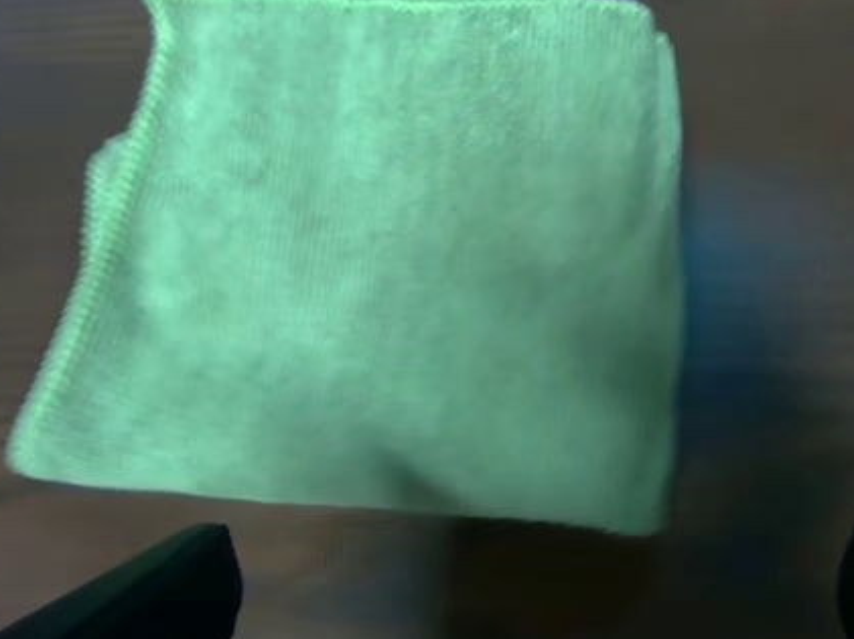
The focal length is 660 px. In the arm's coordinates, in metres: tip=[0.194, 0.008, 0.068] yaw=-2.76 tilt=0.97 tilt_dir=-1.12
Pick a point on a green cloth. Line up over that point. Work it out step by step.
Green cloth: at (370, 327)
Where the gripper would land: (555, 606)
Error right in the picture: about -0.041 m
Error up in the picture: about 0.057 m
Picture right, in the arm's axes = (cos(yaw), sin(yaw)) = (cos(-2.76), sin(-2.76)) = (-0.928, -0.372)
Picture up, in the arm's axes = (-sin(yaw), cos(yaw)) = (0.372, -0.928)
Move = error right * picture right + error up * picture up = -0.041 * (-0.928, -0.372) + 0.057 * (0.372, -0.928) = (0.059, -0.038) m
Target = tip + move = (0.194, 0.008) + (0.059, -0.038) = (0.253, -0.030) m
Distance to move = sqrt(0.059^2 + (-0.038)^2) = 0.070 m
Lined up already (within 0.02 m)? 0.070 >= 0.02, so no
